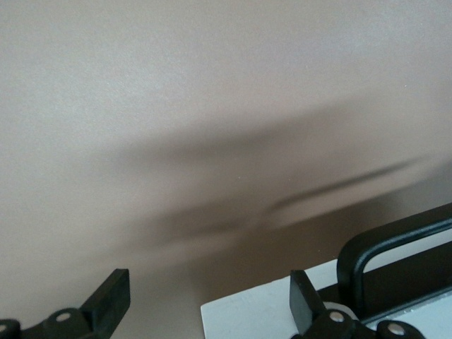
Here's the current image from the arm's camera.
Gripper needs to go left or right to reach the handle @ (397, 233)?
right
